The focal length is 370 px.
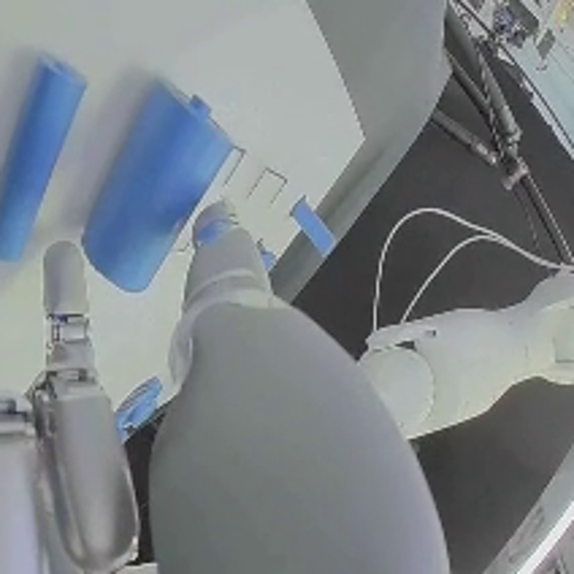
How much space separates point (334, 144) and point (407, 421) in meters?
0.256

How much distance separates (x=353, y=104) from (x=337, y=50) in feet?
0.300

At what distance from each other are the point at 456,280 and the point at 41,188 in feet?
2.735

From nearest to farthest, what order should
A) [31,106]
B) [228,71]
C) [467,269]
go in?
[31,106]
[228,71]
[467,269]

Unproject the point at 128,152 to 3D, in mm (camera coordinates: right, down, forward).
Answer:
(-55, -41, 124)

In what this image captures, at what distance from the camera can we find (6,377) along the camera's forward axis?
14.5cm

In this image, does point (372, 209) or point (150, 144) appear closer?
point (150, 144)

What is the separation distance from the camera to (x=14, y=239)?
88mm

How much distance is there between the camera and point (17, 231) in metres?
0.088

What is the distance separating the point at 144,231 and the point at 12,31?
7.4 centimetres

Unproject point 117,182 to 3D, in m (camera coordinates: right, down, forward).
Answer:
(-0.060, -0.033, 0.125)

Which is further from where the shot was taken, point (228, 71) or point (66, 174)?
point (228, 71)

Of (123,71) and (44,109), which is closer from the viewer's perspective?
(44,109)

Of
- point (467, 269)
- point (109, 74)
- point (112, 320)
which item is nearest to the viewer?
point (109, 74)

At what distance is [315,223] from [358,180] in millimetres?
253

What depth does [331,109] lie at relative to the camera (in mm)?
287

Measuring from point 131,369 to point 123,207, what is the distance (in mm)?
194

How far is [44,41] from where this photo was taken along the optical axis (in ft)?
0.256

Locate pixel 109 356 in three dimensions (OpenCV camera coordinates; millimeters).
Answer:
(-123, 38, 233)

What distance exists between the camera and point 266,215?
0.965 ft

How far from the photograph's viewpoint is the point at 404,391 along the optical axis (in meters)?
0.427

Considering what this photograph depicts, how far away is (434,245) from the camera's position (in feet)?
2.639

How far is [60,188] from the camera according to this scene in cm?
11.3
